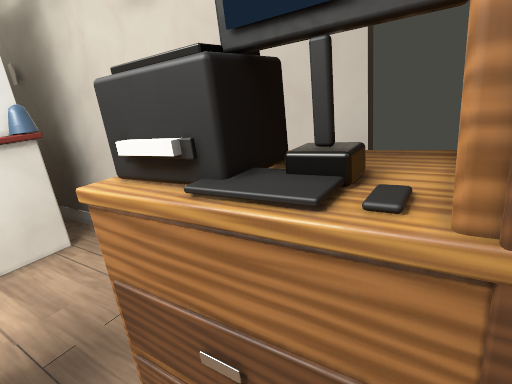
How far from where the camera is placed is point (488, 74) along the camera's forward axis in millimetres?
259

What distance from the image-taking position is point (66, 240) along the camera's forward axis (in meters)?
2.253

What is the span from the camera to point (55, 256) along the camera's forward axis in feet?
7.067

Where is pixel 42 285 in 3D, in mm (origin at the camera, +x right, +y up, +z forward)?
(-1270, -556, 1791)

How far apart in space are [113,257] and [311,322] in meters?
0.524

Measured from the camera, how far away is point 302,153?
0.517 meters

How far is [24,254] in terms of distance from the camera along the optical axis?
80.26 inches

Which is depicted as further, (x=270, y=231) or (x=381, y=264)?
(x=270, y=231)

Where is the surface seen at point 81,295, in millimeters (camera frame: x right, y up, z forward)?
(-952, -565, 1643)

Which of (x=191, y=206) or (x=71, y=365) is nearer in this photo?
(x=191, y=206)

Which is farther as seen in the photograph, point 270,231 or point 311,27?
point 311,27

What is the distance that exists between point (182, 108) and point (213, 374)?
1.763 feet

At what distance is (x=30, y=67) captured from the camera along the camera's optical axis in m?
2.443

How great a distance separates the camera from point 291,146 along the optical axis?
1354mm

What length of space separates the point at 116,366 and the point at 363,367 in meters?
1.090

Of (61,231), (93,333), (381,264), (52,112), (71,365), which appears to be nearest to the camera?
(381,264)

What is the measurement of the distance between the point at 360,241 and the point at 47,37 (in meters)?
2.706

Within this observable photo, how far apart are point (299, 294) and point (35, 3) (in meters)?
2.759

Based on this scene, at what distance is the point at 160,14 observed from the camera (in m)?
1.533

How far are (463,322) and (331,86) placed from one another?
1.222 feet

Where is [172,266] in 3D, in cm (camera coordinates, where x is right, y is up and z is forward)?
(-16.8, -15.0, 60.7)

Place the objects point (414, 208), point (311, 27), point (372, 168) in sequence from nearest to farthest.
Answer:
point (414, 208), point (311, 27), point (372, 168)

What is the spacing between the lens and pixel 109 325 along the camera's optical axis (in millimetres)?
1383
